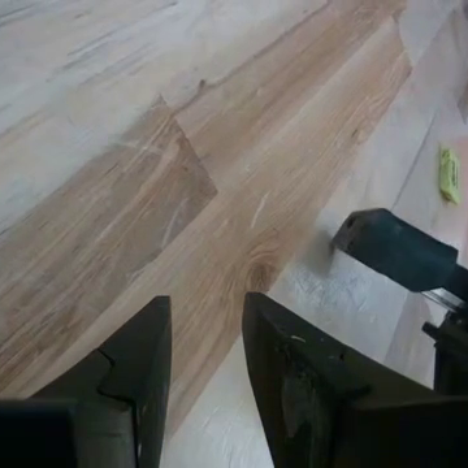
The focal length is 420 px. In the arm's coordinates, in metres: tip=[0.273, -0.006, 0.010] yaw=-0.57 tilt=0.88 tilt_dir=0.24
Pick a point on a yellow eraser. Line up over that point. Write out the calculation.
Yellow eraser: at (449, 161)
Where the gripper would land: (154, 316)
Error right in the picture ≈ 0.281 m
Error up in the picture ≈ 0.129 m
Picture right, in the arm's axes = (cos(yaw), sin(yaw)) = (cos(-0.57), sin(-0.57)) = (0.842, -0.540)
Picture up, in the arm's axes = (-sin(yaw), cos(yaw)) = (0.540, 0.842)
Move = error right × picture right + error up × picture up = 0.281 × (0.842, -0.540) + 0.129 × (0.540, 0.842) = (0.306, -0.043) m
New position = tip + move = (0.273, -0.006) + (0.306, -0.043) = (0.579, -0.049) m
Length of the move = √(0.306² + (-0.043)²) = 0.309 m
Lined up before moving (within 0.02 m)? 0.309 ≥ 0.02, so no
